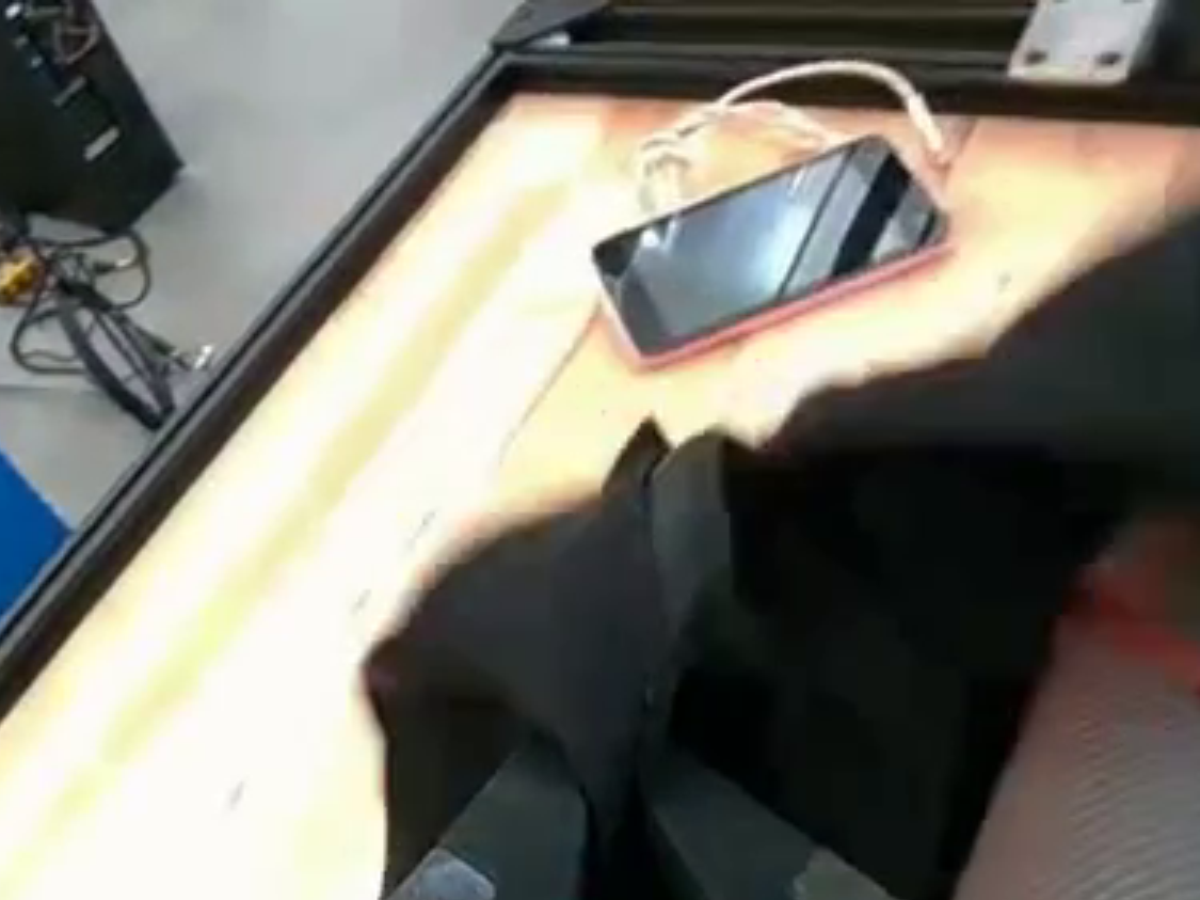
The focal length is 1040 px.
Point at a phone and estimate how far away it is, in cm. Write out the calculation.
Position in the image: (724, 267)
Edges: (609, 311), (921, 188)
Size in the image = √((921 - 609)² + (311 - 188)²) = 335 px
Physical size ≈ 15.1 cm
Depth = focal length · physical size / size in the image = 1040 · 15.1 / 335 = 46.9 cm
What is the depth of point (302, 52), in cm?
268.4
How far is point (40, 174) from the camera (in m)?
2.350
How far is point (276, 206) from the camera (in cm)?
227.8
